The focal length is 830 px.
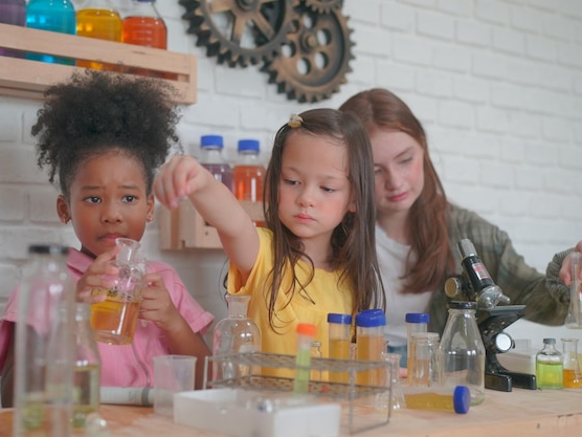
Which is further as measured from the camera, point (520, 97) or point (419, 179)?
point (520, 97)

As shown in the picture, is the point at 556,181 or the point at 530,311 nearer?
the point at 530,311

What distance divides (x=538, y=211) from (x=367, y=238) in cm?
153

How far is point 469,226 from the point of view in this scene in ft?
7.89

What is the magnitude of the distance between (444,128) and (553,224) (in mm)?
669

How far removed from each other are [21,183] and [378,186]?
91 cm

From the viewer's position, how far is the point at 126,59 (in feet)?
6.67

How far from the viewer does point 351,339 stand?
1.71m

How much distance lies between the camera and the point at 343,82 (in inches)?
104

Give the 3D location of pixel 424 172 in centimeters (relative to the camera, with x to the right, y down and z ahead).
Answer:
(38, -13, 237)

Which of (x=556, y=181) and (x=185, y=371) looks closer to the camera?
(x=185, y=371)

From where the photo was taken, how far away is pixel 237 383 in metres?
1.27

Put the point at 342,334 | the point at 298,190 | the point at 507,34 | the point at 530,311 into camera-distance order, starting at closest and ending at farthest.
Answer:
the point at 342,334, the point at 298,190, the point at 530,311, the point at 507,34

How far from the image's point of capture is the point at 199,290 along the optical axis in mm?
2354

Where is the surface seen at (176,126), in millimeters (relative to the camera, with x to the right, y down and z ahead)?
(-311, -250, 2262)

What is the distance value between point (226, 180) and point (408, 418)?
110 cm

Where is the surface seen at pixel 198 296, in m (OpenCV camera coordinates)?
(-0.26, 0.22, 2.35)

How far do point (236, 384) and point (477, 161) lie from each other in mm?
2001

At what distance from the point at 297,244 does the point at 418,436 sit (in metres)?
0.74

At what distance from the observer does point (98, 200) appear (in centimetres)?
182

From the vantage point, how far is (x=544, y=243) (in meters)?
3.22

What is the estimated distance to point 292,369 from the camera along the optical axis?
1.22m

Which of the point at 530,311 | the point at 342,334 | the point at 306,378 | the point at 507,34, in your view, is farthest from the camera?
the point at 507,34
